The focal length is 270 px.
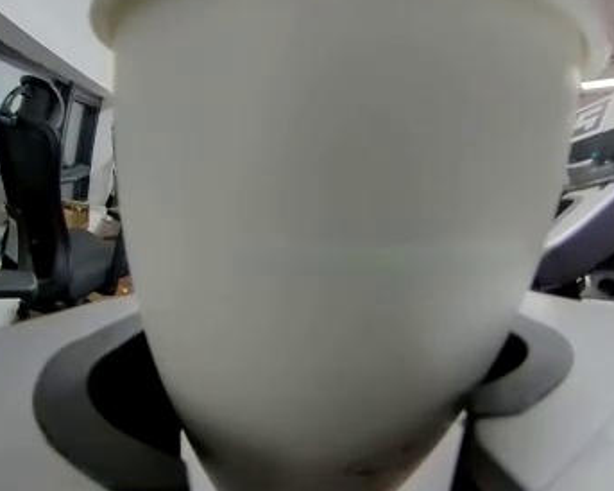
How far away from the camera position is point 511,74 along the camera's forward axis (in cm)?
4.9

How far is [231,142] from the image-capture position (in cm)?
5.7

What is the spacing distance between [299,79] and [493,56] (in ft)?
0.164

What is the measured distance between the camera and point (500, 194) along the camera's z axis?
0.210ft

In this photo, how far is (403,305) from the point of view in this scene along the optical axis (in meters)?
0.076

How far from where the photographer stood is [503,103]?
0.052 meters

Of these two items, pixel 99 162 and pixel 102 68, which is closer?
pixel 102 68

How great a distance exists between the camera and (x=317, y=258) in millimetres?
67

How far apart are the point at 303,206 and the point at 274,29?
0.041 meters

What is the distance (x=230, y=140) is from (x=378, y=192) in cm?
3.6

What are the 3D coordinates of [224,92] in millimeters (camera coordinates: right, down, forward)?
(-19, -33, 52)

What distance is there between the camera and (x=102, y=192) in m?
2.613

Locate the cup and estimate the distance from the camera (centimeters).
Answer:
(333,205), 6.1 centimeters

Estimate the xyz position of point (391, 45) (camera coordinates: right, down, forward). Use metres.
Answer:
(0.019, -0.041, 0.045)

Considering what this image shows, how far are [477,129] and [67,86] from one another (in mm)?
2687

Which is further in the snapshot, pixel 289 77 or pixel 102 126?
pixel 102 126

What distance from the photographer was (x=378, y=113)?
52 mm

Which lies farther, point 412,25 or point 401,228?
point 401,228
